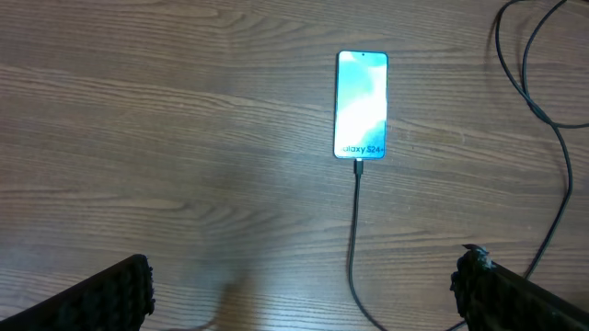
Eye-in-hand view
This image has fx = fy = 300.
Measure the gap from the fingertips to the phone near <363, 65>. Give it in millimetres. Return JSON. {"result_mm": 400}
